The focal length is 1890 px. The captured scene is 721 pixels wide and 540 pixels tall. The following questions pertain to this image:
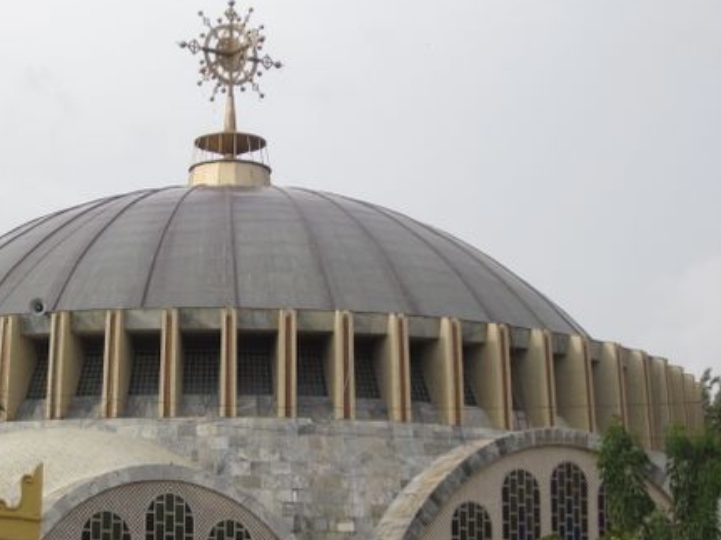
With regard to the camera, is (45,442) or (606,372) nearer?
(45,442)

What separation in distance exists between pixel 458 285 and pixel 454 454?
268 inches

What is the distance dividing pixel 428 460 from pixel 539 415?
3692 mm

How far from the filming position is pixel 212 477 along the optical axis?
93.8 feet

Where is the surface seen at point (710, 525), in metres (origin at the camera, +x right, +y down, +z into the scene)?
(4.05, 2.97, 22.12)

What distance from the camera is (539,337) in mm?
35572

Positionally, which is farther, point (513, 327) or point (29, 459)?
point (513, 327)

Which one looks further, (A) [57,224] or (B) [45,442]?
(A) [57,224]

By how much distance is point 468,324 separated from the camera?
114 ft

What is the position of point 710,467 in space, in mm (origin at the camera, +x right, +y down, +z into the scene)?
(4167, 2362, 22785)

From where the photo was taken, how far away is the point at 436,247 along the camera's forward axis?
3881 centimetres

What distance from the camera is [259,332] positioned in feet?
108

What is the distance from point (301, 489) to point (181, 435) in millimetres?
2264

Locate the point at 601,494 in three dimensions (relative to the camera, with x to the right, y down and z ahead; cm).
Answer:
(393, 367, 3108)

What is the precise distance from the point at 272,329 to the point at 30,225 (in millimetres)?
9228

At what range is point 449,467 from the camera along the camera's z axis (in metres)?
30.0

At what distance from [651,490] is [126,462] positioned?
8.57m

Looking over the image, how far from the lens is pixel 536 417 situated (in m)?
35.2

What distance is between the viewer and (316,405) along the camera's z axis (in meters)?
33.0

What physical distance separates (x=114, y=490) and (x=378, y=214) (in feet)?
44.8

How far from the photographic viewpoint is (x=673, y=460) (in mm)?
23347
